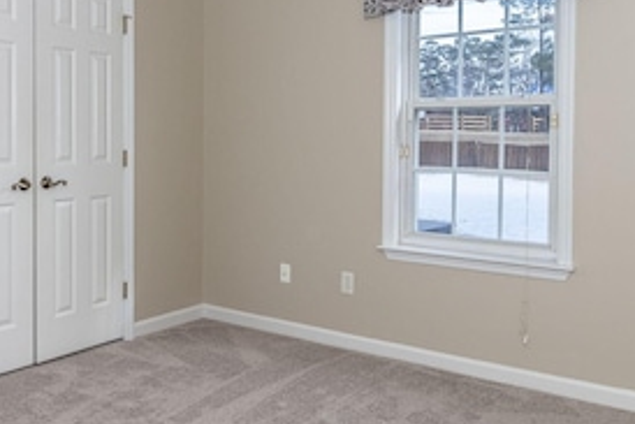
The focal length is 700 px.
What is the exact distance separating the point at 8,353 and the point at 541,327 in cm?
265

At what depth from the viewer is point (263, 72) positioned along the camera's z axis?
4378mm

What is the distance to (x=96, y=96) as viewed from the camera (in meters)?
3.85

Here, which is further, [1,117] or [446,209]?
[446,209]

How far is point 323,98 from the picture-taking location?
418 centimetres

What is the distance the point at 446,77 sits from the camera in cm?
384

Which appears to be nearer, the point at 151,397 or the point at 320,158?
the point at 151,397

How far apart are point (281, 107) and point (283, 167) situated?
1.22 ft

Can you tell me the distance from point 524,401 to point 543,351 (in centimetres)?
30

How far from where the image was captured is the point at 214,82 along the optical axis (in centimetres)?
457

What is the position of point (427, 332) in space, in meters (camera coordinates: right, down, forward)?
(0.56, 0.63, 3.98)

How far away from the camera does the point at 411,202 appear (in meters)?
4.01

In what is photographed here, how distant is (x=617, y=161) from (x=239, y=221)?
7.17 ft

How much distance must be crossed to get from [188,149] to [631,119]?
8.24 ft

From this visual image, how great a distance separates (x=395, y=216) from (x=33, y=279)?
1.99m

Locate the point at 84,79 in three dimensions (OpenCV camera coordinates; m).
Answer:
(-1.31, -0.74, 3.76)

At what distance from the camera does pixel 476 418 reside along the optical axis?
3.28 meters

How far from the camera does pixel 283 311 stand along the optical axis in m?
4.45

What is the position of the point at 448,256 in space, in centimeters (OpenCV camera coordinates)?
(66, 22, 388)

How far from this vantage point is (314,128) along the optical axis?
13.9 ft

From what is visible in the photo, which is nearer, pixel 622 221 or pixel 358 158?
pixel 622 221
